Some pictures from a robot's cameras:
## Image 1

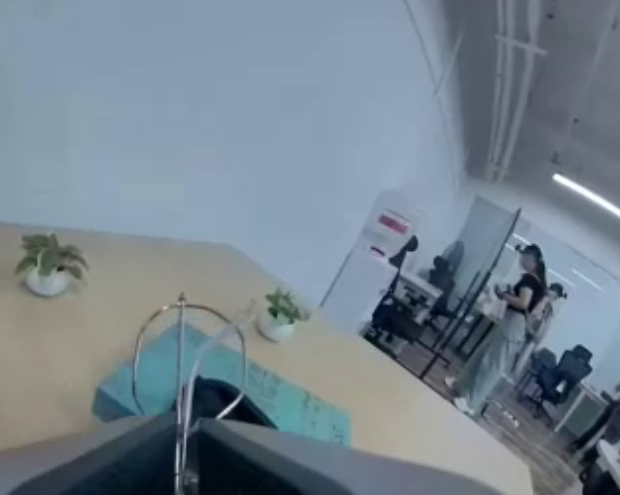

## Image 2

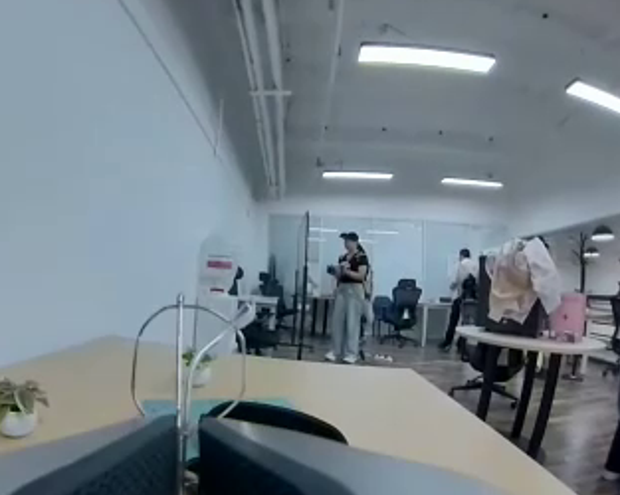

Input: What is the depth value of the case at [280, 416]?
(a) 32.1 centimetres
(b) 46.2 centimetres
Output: (a) 32.1 centimetres
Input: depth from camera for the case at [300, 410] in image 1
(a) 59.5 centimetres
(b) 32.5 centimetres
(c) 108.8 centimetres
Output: (b) 32.5 centimetres
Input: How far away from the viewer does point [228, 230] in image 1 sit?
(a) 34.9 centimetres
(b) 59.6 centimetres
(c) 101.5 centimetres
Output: (c) 101.5 centimetres
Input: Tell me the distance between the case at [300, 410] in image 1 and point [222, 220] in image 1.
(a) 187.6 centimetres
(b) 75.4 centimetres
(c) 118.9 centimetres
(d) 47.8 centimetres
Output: (b) 75.4 centimetres
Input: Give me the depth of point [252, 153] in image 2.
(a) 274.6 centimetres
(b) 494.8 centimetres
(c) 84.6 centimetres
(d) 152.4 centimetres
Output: (b) 494.8 centimetres
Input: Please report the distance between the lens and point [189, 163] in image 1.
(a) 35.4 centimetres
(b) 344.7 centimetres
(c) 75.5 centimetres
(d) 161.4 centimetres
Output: (c) 75.5 centimetres
